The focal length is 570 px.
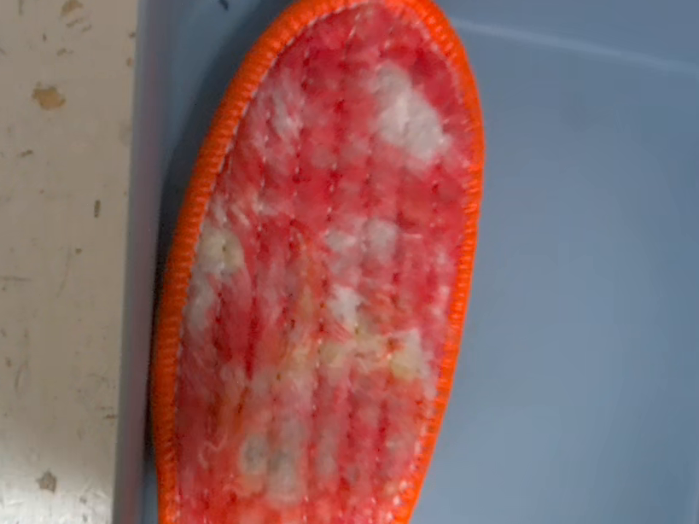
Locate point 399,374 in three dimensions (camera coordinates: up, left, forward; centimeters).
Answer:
(-2.5, -1.0, 13.6)

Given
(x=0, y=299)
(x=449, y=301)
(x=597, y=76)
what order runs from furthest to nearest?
(x=597, y=76)
(x=449, y=301)
(x=0, y=299)

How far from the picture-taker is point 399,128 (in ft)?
0.444

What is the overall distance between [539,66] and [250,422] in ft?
0.367

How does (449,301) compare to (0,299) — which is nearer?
(0,299)

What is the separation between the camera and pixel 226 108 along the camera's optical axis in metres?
0.123

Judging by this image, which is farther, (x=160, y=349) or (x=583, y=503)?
(x=583, y=503)

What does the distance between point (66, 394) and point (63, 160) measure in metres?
0.049

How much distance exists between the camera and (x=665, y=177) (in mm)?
176

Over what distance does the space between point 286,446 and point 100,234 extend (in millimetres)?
62

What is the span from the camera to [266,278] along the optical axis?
12.5 cm

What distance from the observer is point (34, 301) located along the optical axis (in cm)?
11.6

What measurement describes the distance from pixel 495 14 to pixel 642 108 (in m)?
0.052

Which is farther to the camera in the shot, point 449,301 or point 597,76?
point 597,76

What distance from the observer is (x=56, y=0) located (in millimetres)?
116

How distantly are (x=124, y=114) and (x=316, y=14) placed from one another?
4.7 cm

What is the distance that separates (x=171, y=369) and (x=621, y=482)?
13.5 centimetres

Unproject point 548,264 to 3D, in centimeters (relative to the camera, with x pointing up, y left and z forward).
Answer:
(-0.1, -5.1, 16.4)

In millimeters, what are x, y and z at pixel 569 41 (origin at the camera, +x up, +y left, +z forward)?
(53, -55, 162)

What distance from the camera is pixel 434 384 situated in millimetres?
140

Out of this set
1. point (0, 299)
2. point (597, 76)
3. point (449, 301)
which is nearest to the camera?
point (0, 299)

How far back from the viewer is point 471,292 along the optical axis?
0.511 ft

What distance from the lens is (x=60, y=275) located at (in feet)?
0.388
